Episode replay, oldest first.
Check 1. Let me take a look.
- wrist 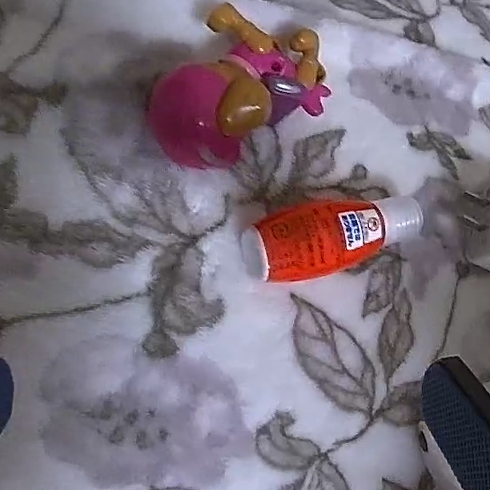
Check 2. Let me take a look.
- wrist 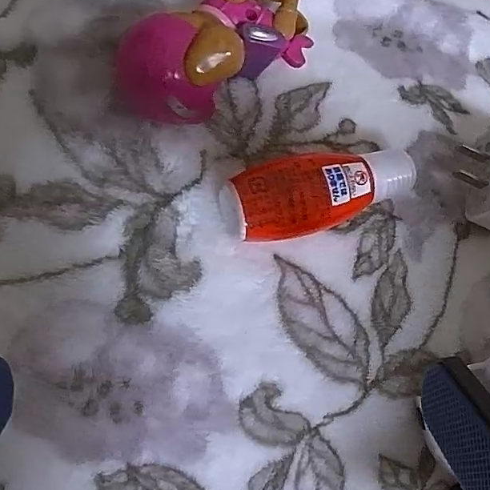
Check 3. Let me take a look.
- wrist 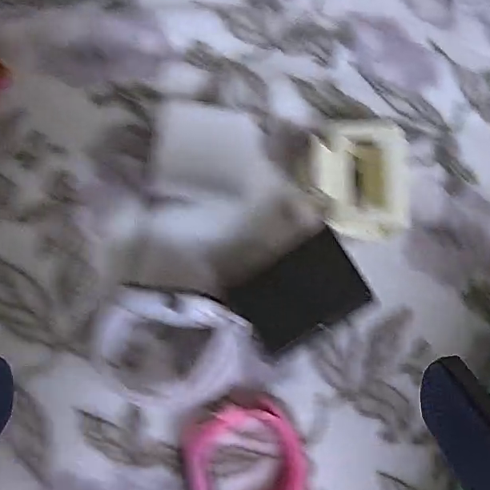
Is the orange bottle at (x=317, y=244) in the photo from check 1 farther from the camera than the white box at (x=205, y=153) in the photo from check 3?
No
